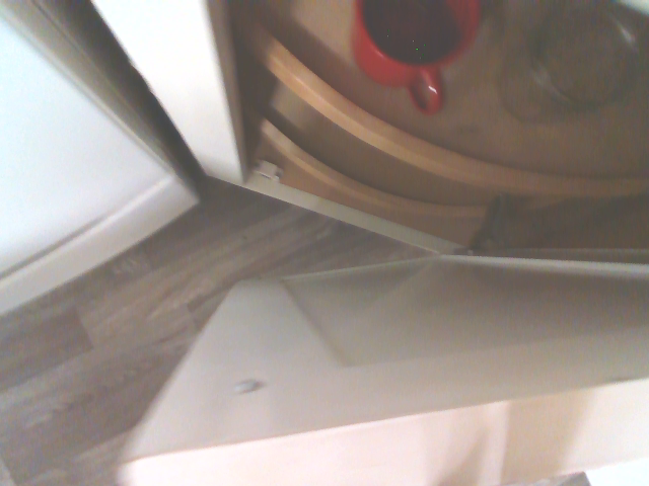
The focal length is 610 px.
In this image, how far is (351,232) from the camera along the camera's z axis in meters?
0.941

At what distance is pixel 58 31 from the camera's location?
0.325 meters

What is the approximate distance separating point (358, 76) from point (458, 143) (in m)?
0.100

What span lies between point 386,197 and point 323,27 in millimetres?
323

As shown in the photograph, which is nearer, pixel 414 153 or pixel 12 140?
pixel 12 140

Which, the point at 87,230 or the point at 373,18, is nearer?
the point at 373,18

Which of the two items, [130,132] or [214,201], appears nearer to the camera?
[130,132]

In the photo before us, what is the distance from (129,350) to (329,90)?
0.591 metres

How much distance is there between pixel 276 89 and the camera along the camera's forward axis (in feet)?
2.594

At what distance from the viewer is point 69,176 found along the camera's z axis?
17.74 inches

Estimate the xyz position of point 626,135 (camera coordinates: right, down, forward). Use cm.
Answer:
(25.3, -8.7, 52.4)

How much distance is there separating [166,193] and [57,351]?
0.390m

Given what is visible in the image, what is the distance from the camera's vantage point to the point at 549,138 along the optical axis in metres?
0.520

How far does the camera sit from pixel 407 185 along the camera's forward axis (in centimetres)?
81.1

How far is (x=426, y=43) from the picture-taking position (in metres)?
0.492

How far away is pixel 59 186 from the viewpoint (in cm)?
45.9

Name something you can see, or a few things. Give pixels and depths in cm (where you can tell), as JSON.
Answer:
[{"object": "door", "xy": [406, 335]}, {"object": "red cup", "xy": [416, 30], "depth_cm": 49.6}]

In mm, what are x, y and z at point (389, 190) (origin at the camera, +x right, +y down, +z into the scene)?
(84, -63, 811)
